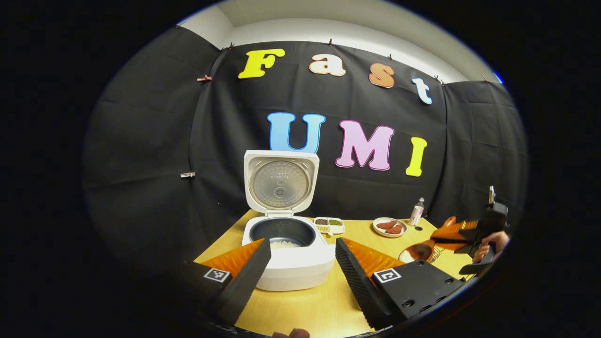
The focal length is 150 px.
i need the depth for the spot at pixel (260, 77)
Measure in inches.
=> 28.8 in.
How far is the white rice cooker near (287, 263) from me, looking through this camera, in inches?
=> 10.3 in.
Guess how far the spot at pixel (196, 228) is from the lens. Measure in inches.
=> 30.9 in.
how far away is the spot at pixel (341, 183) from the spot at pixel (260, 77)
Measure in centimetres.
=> 90.1 cm.
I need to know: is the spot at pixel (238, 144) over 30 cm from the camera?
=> Yes.
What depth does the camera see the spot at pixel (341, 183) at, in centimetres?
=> 85.7 cm.
